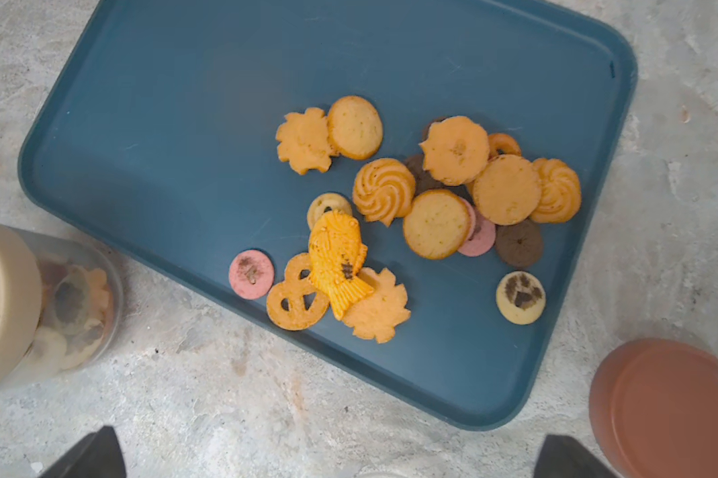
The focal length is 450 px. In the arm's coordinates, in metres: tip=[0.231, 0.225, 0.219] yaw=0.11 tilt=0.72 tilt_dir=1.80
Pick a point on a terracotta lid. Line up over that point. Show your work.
Terracotta lid: pixel (671, 405)
Where the gripper would land: (361, 365)
Gap right in the image ≈ 0.178 m
Gap up in the image ≈ -0.017 m
Image right, in the arm's axes = (cos(yaw), sin(yaw)) = (cos(0.11), sin(0.11)) = (0.994, 0.110)
Image up, in the arm's axes = (-sin(yaw), cos(yaw)) = (-0.110, 0.994)
Move = gap right * image right + gap up * image up = 0.178 * (0.994, 0.110) + (-0.017) * (-0.110, 0.994) = (0.179, 0.003) m
New position = tip + move = (0.231, 0.225) + (0.179, 0.003) = (0.410, 0.228) m
Length of the move = sqrt(0.179^2 + 0.003^2) = 0.179 m
Already lined up (within 0.02 m)? 0.179 >= 0.02, so no
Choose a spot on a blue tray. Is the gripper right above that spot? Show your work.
Blue tray: pixel (259, 14)
Where the gripper would land: (361, 365)
Gap right in the image ≈ -0.076 m
Gap up in the image ≈ 0.238 m
Image right, in the arm's axes = (cos(yaw), sin(yaw)) = (cos(0.11), sin(0.11)) = (0.994, 0.110)
Image up, in the arm's axes = (-sin(yaw), cos(yaw)) = (-0.110, 0.994)
Move = gap right * image right + gap up * image up = -0.076 * (0.994, 0.110) + 0.238 * (-0.110, 0.994) = (-0.102, 0.228) m
New position = tip + move = (0.231, 0.225) + (-0.102, 0.228) = (0.129, 0.453) m
Length of the move = sqrt((-0.102)^2 + 0.228^2) = 0.250 m
Lined up (within 0.02 m)? 0.250 >= 0.02, so no
